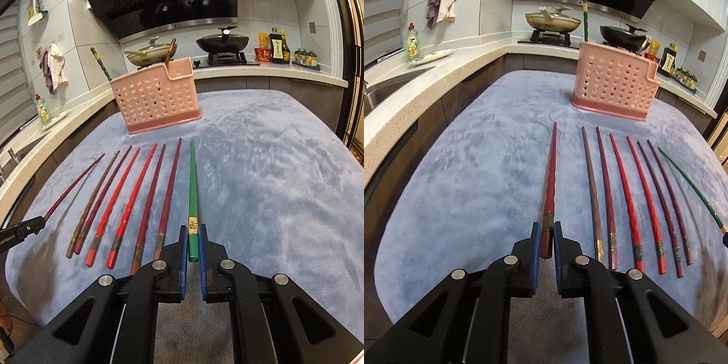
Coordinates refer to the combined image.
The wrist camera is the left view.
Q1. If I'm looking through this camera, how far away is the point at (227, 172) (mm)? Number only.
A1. 226

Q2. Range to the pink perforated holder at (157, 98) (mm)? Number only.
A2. 345

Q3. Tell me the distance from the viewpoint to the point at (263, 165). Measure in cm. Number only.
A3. 21.8

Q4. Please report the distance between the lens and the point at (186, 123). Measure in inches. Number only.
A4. 14.8

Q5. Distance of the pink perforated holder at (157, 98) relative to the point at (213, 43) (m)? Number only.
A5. 0.729

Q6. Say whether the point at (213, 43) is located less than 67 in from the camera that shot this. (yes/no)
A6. yes

